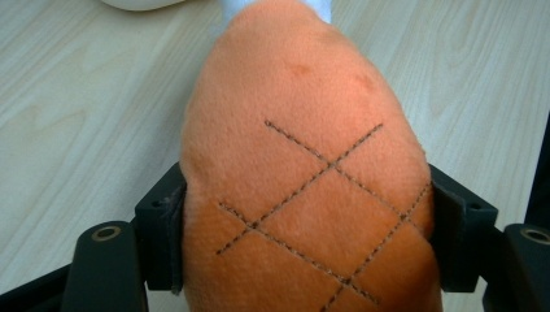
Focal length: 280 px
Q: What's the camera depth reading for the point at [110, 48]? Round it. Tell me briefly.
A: It's 0.15 m away.
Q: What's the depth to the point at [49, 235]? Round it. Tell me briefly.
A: The depth is 0.13 m.
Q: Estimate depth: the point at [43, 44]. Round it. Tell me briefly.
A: I'd say 0.15 m.
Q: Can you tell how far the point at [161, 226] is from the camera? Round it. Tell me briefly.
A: Estimated at 0.07 m.
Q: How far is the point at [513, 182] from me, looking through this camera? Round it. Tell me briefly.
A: Depth: 0.16 m.
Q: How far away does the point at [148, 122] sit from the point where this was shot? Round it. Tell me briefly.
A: Somewhere near 0.14 m.
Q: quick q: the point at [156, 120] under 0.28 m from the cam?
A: yes
